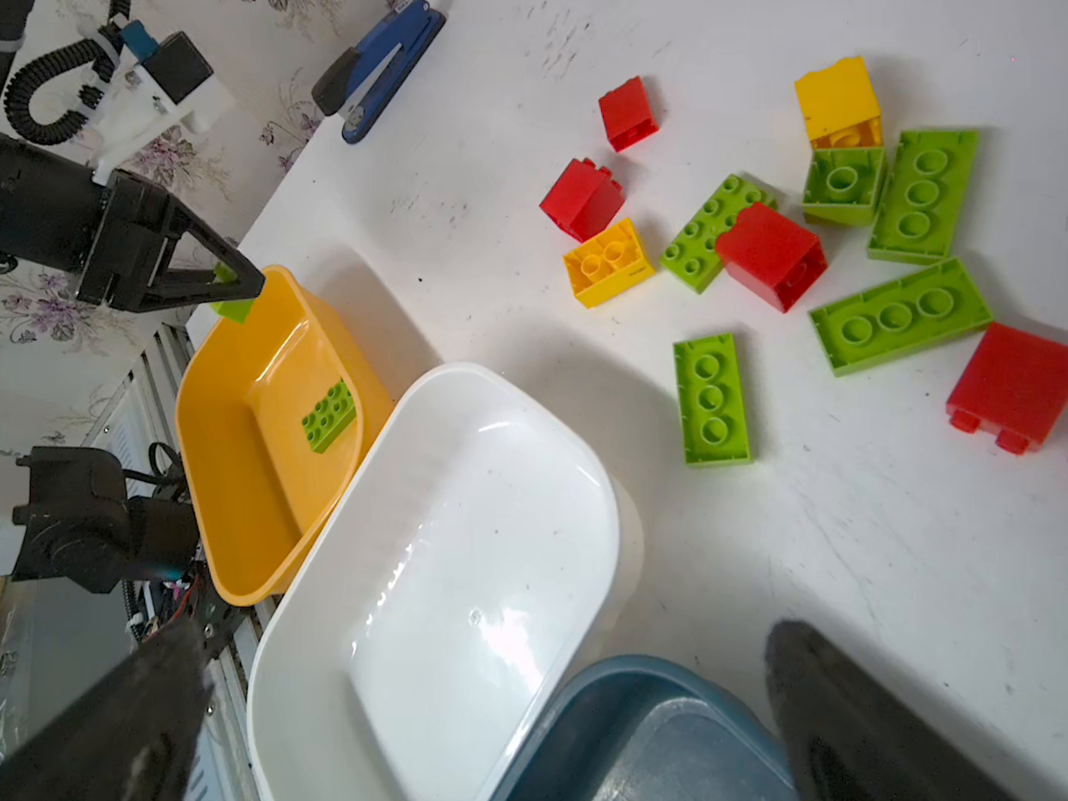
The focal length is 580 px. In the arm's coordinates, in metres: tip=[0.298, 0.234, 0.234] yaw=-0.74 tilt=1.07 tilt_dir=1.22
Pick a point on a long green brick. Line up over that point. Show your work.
Long green brick: at (919, 311)
Where the gripper would land: (761, 639)
Gap right in the image ≈ 0.097 m
Gap up in the image ≈ 0.124 m
Image right, in the arm's axes = (cos(yaw), sin(yaw)) = (cos(-0.74), sin(-0.74)) = (0.738, -0.674)
Image up, in the arm's axes = (-sin(yaw), cos(yaw)) = (0.674, 0.738)
Move = gap right × image right + gap up × image up = 0.097 × (0.738, -0.674) + 0.124 × (0.674, 0.738) = (0.155, 0.026) m
Goal = tip + move = (0.298, 0.234) + (0.155, 0.026) = (0.453, 0.260) m
Length of the move = √(0.155² + 0.026²) = 0.157 m
Already lined up (within 0.02 m)? 0.157 ≥ 0.02, so no
